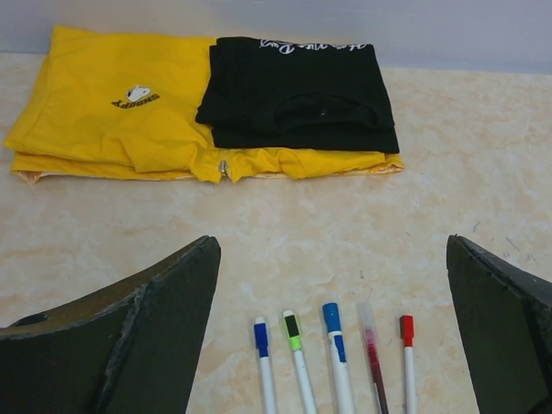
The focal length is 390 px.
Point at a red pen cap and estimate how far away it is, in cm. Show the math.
Pixel: (405, 322)
Edges: (406, 315), (406, 346)
Span in the image = 346 − 315 = 31 px
Actual span ≈ 3.2 cm
Distance = focal length × actual span ÷ span in the image = 390 × 3.2 ÷ 31 = 40.3 cm
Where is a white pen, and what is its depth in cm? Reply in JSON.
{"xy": [260, 329], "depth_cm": 39.8}
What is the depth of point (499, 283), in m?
0.10
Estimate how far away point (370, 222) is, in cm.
51.5
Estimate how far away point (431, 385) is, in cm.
41.3
